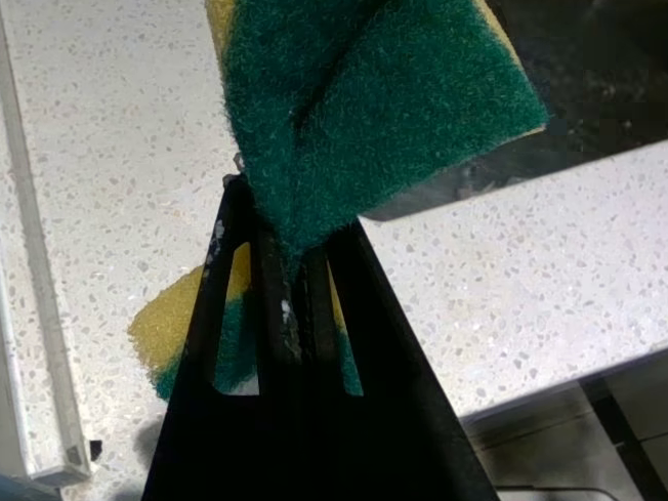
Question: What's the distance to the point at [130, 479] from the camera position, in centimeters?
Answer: 27.8 cm

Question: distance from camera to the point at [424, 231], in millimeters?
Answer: 345 mm

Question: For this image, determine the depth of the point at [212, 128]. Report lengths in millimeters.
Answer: 360 mm

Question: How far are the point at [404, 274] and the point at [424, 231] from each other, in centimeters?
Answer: 2.7 cm

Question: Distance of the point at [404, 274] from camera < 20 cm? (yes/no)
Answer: no

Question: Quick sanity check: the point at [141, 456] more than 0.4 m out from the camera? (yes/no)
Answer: no

